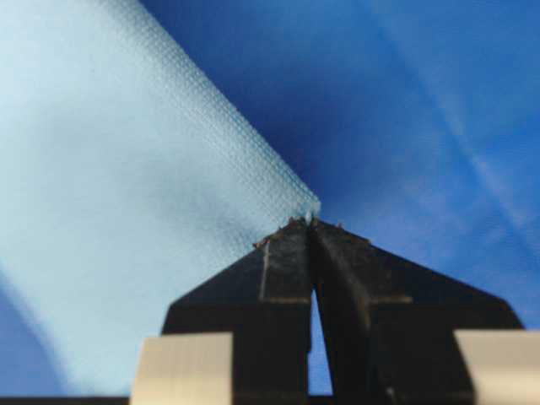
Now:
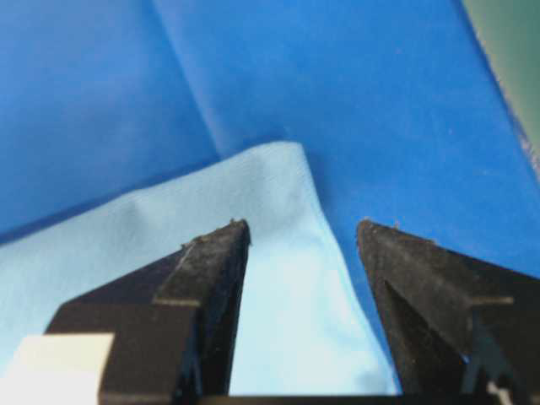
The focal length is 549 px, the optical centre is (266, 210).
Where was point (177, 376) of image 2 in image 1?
on the gripper
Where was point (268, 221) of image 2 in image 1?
out of view
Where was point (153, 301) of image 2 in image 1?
on the gripper
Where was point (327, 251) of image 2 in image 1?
out of view
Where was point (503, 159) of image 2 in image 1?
out of view
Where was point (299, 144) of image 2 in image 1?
out of view
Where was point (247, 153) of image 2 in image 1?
out of view
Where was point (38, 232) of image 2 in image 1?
out of view
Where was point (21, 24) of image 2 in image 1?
out of view
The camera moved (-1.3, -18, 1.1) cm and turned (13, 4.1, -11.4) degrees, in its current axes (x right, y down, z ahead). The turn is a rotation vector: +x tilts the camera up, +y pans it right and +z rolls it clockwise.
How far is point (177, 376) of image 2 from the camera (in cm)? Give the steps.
Match in image 1: it moves with the camera, so can't triangulate
Depth ≈ 7.6 cm
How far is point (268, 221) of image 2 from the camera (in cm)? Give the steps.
Match in image 1: out of view, so can't triangulate
Depth ≈ 27.2 cm
